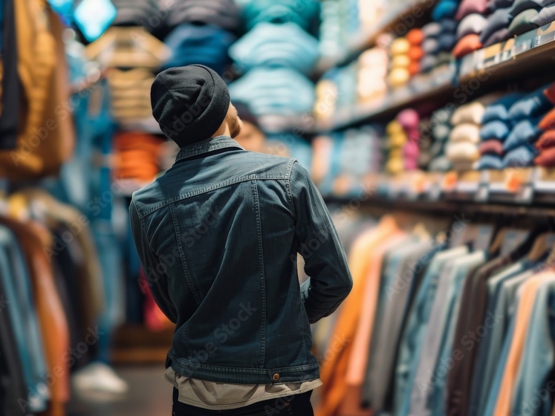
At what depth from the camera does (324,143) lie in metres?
4.32

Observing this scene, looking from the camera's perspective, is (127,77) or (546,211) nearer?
(546,211)

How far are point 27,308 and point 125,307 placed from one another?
1.97 metres

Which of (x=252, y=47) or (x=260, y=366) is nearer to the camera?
(x=260, y=366)

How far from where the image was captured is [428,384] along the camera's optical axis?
7.38ft

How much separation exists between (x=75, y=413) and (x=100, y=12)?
230cm

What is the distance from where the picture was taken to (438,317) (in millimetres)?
2263

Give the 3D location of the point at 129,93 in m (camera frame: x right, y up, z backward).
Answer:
(-1.08, 0.84, -4.36)

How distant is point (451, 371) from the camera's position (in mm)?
2113

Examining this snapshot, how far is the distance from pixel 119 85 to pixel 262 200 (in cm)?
337

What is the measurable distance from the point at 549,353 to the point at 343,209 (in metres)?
2.52

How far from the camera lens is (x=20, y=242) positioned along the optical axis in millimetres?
2881

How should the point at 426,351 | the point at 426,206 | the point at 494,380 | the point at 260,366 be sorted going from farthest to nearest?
1. the point at 426,206
2. the point at 426,351
3. the point at 494,380
4. the point at 260,366

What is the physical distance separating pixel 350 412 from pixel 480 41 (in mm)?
1714

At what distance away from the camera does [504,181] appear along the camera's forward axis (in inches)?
83.6

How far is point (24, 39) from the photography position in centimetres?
266

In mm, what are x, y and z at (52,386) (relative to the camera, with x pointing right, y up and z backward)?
(-1078, -856, -2848)

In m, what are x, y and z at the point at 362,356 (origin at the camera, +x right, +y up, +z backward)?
(0.38, -0.67, -2.75)

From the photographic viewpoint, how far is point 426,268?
96.7 inches

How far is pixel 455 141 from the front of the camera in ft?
8.23

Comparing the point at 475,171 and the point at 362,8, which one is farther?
the point at 362,8

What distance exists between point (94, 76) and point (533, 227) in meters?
3.00

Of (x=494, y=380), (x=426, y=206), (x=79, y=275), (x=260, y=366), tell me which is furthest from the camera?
(x=79, y=275)
